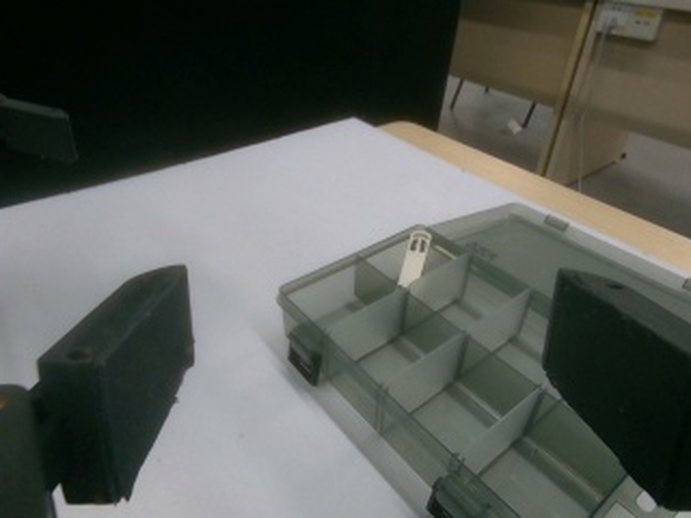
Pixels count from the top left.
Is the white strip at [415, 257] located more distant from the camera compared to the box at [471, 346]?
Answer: yep
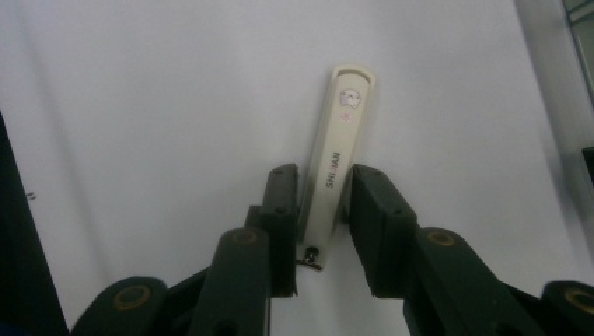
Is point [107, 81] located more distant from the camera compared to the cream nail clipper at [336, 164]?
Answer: yep
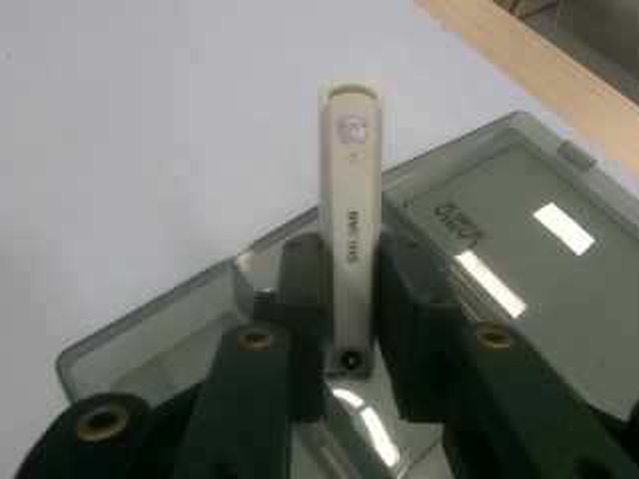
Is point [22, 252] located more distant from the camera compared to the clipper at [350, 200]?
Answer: yep
